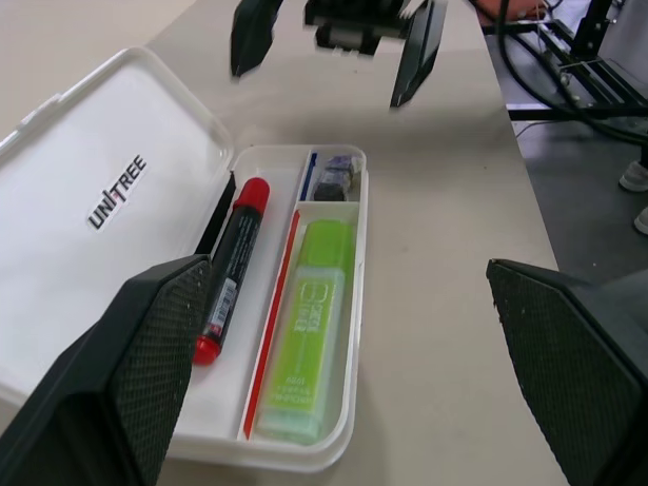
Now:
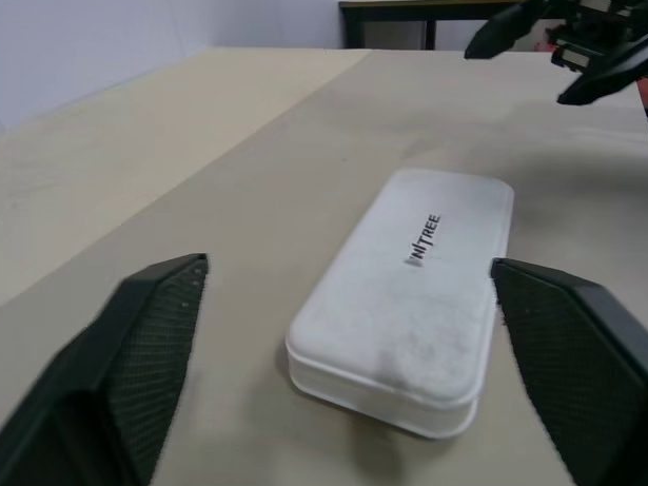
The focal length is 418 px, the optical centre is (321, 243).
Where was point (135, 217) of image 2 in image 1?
out of view
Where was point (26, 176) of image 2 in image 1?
out of view
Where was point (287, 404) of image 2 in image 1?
hidden
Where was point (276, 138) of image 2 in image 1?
hidden
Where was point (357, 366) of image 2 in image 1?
hidden
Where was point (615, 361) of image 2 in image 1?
on the gripper
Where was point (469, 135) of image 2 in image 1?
[309, 84]
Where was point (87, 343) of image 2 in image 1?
on the gripper
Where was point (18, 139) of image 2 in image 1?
out of view
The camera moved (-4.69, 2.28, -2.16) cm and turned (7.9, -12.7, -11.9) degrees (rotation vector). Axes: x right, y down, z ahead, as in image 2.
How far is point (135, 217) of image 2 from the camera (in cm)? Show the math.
Same point in image 1: out of view, so can't triangulate
Depth by eye ≈ 31.2 cm
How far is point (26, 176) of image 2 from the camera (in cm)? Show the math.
Same point in image 1: out of view, so can't triangulate
Depth by eye ≈ 39.0 cm
